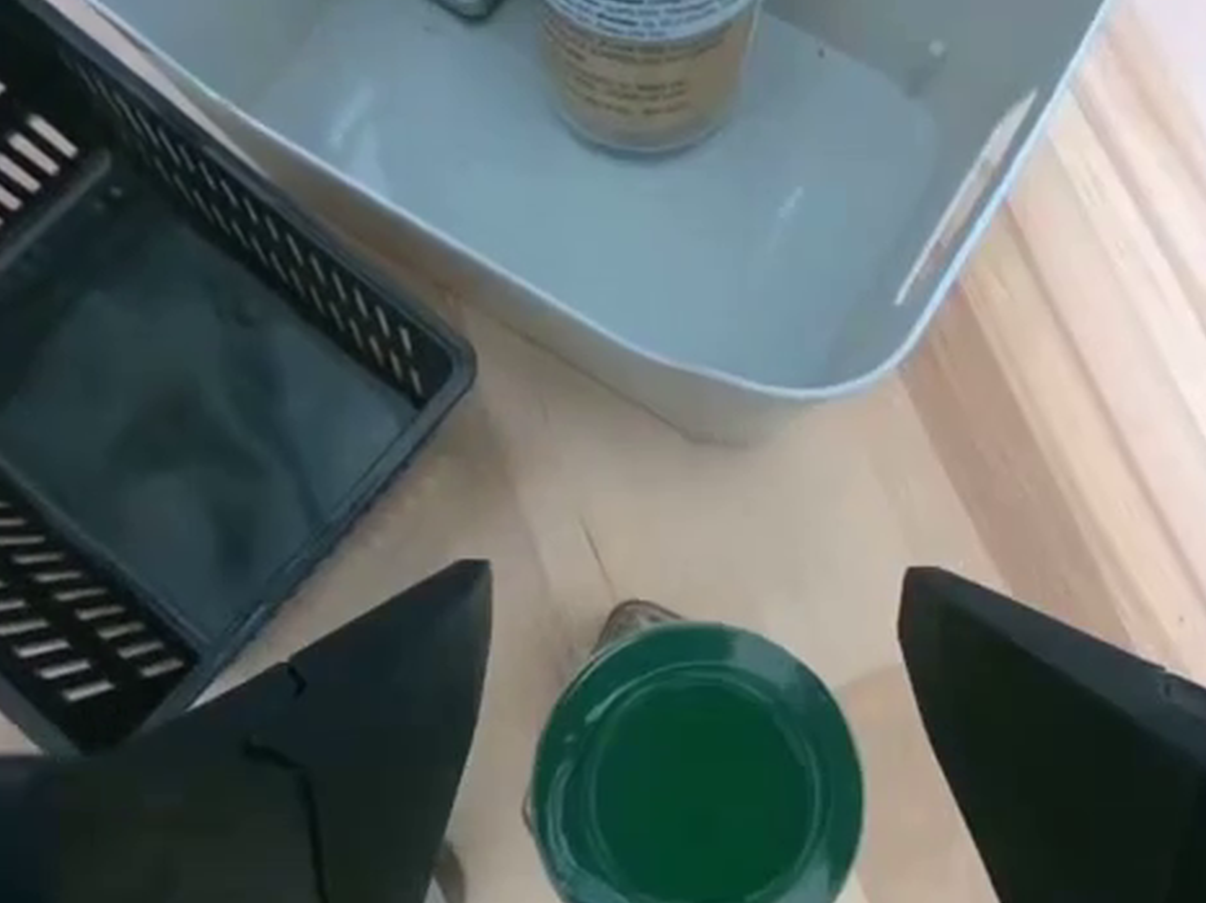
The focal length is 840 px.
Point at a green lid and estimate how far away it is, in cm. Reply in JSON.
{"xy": [692, 772], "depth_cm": 11.0}
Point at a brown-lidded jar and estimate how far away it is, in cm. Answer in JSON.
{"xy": [640, 42], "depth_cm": 19.1}
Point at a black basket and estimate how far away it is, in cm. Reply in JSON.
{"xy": [97, 423], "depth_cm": 22.4}
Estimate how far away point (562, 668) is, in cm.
21.7
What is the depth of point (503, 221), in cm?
23.8
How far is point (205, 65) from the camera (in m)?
0.213
